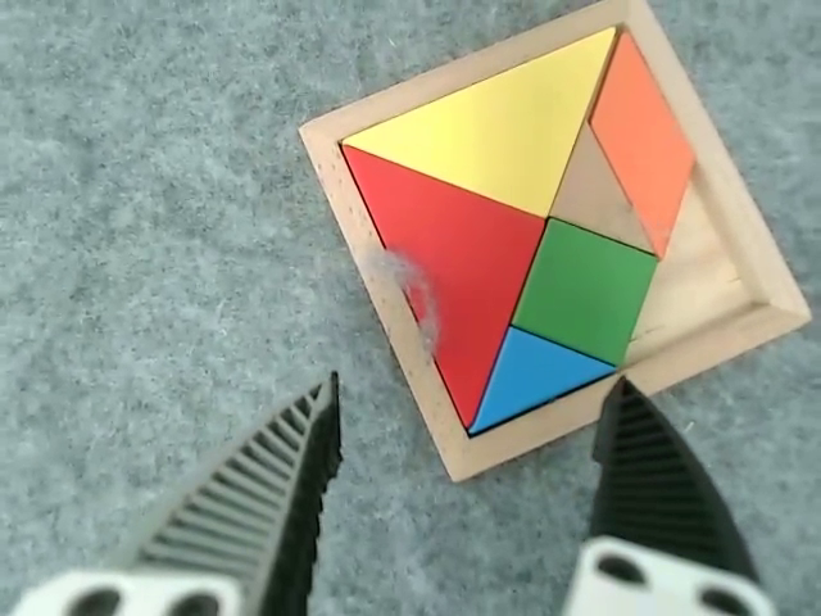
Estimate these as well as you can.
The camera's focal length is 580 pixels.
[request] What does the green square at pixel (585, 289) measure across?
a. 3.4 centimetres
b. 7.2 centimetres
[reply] a
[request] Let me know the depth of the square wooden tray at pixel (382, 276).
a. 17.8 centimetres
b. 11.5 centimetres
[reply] a
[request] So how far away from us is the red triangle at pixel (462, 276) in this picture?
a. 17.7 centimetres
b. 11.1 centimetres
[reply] a
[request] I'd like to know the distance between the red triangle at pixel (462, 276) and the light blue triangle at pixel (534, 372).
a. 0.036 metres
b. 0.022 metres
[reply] a
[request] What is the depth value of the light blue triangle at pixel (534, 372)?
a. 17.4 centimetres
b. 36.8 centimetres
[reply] a
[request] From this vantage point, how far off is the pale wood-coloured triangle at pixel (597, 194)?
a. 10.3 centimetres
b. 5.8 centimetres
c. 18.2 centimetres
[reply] c
